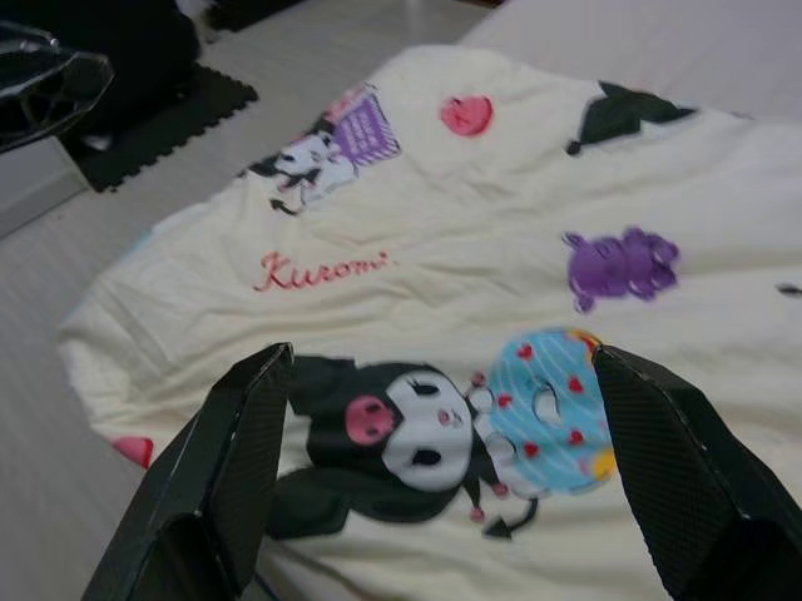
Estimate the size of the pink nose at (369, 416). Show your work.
Actual size ~ 3.8 cm
Opposite edges: (369, 396), (369, 445)
Apparent size = 445 - 396 = 49 px
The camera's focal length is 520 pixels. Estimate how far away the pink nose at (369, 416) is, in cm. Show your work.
Distance from the camera = focal length * actual size / apparent size = 520 * 3.8 / 49 = 40.3 cm
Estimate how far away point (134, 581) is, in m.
0.061
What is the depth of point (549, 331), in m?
0.440
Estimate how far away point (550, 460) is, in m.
0.387
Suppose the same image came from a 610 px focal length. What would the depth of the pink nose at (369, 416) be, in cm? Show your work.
Distance from the camera = focal length * actual size / apparent size = 610 * 3.8 / 49 = 47.3 cm
